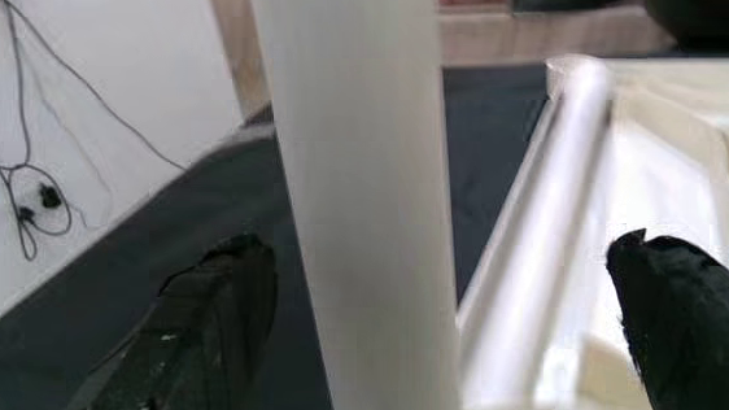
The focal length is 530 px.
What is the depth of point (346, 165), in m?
0.09
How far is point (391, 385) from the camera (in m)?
0.11
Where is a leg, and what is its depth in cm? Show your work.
Position in the image: (361, 217)
Edges: (293, 209), (448, 194)
Span in the image = √((448 - 293)² + (209 - 194)²) = 156 px
Physical span ≈ 3.0 cm
Distance from the camera = focal length × physical span / span in the image = 530 × 3.0 / 156 = 10.2 cm
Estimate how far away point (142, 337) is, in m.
0.07
